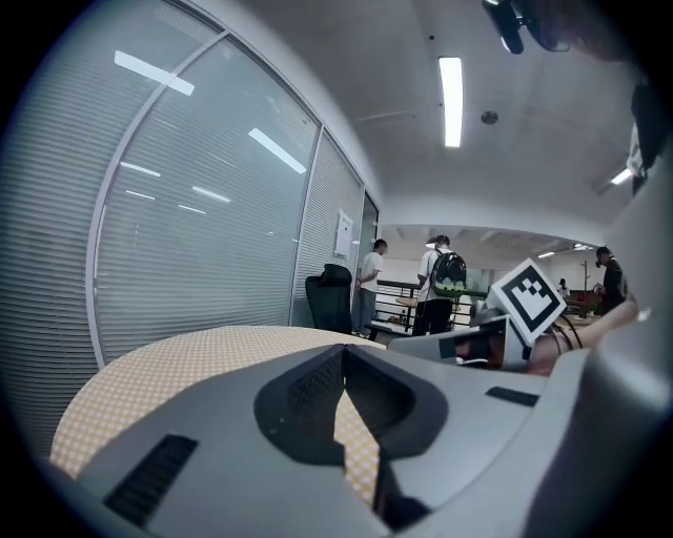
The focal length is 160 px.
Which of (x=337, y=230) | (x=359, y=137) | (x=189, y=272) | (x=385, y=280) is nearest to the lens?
(x=189, y=272)

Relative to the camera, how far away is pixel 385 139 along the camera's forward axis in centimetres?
221.3

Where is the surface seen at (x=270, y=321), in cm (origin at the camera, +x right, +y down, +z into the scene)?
(-43.6, 33.5, 96.0)

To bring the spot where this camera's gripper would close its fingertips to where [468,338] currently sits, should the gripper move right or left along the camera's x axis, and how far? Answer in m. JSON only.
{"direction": "right", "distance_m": 0.117}

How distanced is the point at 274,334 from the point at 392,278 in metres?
3.050

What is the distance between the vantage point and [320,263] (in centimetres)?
138.2

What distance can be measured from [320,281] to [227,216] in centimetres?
70.0

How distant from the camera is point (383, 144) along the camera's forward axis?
2.345m

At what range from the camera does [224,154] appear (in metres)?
0.572

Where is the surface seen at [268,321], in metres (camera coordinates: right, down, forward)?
(-0.443, 0.330, 0.944)

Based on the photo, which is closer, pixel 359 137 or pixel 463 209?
pixel 359 137

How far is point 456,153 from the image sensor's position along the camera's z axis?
6.808 feet

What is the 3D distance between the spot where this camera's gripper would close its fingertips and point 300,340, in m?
0.594

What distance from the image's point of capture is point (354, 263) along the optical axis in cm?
203.4

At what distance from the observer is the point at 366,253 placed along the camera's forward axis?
2.642 m

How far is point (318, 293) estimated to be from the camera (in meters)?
1.111

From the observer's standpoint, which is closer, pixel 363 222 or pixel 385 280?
pixel 363 222

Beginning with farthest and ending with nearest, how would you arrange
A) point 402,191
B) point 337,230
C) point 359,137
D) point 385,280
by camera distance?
point 385,280, point 402,191, point 359,137, point 337,230

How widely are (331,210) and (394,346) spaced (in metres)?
1.462

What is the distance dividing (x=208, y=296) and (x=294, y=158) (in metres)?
1.035

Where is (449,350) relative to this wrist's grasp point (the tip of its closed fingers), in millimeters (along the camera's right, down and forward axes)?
(100, 26, 17)

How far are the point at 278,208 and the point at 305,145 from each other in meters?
0.608

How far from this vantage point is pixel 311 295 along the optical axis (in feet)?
3.487

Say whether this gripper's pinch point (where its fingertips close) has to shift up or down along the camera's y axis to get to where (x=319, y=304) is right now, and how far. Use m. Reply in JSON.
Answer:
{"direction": "down", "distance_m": 0.192}

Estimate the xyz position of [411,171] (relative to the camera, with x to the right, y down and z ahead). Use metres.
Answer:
(1.457, -1.942, 2.703)

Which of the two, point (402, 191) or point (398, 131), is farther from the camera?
point (402, 191)

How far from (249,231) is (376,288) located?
7.384 feet
